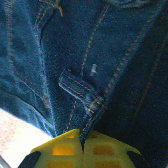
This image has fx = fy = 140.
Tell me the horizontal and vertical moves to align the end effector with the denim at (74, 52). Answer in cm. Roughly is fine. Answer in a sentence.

Getting the TCP in line with the denim at (74, 52) takes 1 centimetre to the left and 4 centimetres up.

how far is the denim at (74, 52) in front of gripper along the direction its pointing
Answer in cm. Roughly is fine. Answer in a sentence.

For the fingertips to be even with the denim at (74, 52), the arm must advance 7 centimetres.

